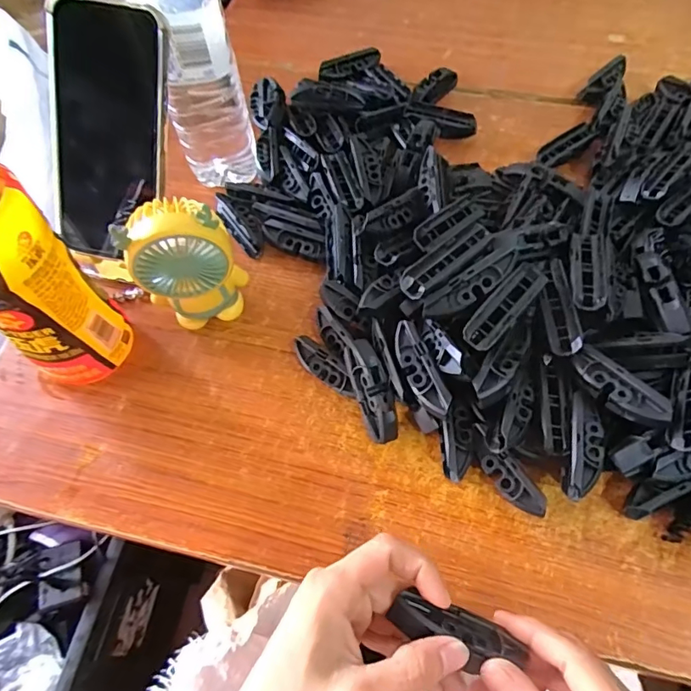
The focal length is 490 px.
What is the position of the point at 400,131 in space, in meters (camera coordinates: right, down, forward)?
(0.055, -0.209, 0.496)

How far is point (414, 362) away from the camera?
325 mm

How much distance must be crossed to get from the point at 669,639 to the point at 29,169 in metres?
0.710

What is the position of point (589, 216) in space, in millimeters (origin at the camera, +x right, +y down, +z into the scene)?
(187, -97, 374)

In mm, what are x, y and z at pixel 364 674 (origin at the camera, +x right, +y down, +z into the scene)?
(8, 140, 202)

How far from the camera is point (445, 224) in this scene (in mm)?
376

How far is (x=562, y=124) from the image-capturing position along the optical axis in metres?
0.505

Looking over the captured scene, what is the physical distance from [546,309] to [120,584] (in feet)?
1.894

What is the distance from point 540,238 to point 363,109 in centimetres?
25.1

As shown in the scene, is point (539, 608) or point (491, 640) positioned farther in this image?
point (539, 608)

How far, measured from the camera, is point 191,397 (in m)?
0.376

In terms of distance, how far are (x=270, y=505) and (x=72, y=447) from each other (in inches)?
5.96

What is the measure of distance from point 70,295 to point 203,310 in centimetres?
8.8

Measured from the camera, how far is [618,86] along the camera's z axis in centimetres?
50.3

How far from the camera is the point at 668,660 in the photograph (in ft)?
0.882

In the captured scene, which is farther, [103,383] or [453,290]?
[103,383]

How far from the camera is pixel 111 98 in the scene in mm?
363

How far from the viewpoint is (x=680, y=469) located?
29.3 cm

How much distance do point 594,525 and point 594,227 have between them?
0.719 feet

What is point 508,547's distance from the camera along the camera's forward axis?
30.5 centimetres

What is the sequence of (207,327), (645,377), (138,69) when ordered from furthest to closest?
(207,327) → (138,69) → (645,377)

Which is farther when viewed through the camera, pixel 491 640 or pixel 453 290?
pixel 453 290

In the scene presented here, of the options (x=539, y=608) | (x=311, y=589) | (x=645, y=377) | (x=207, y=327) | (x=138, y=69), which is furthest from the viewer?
(x=207, y=327)
